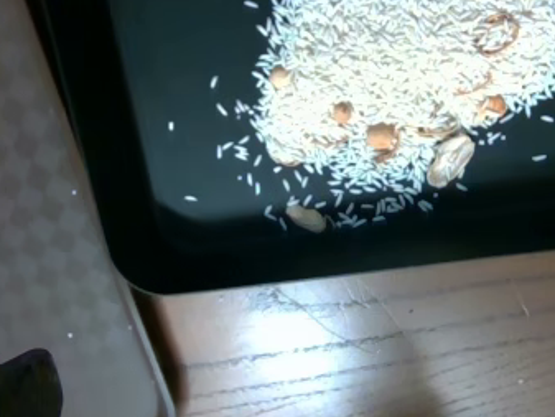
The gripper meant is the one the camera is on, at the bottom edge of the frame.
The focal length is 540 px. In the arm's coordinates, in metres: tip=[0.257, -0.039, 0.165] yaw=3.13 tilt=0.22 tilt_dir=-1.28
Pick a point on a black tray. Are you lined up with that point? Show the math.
Black tray: pixel (147, 30)
Spot straight below the gripper: (342, 198)
Gap right in the picture ≈ -0.094 m
Gap up in the picture ≈ 0.080 m
Picture right, in the arm's axes = (cos(yaw), sin(yaw)) = (cos(3.13), sin(3.13)) = (-1.000, 0.012)
Picture up, in the arm's axes = (-sin(yaw), cos(yaw)) = (-0.012, -1.000)
Move = gap right * picture right + gap up * picture up = -0.094 * (-1.000, 0.012) + 0.080 * (-0.012, -1.000) = (0.093, -0.081) m
Target = tip + move = (0.257, -0.039) + (0.093, -0.081) = (0.350, -0.120) m
Distance to move = sqrt(0.093^2 + (-0.081)^2) = 0.123 m
Lined up (within 0.02 m)? 0.123 >= 0.02, so no
